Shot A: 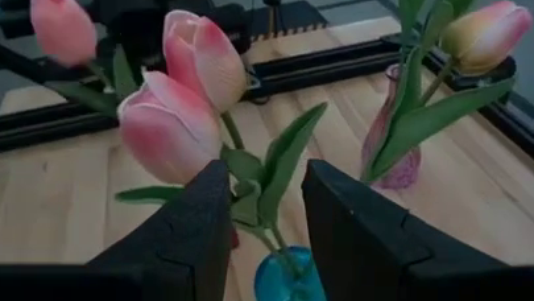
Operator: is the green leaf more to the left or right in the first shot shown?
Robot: left
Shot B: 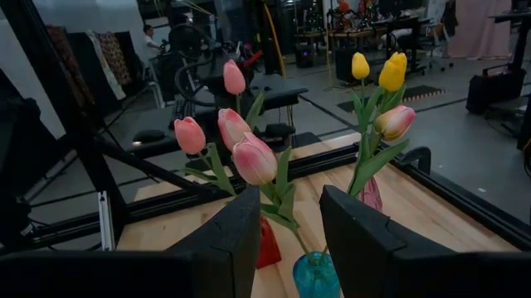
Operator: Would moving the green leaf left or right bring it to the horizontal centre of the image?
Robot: left
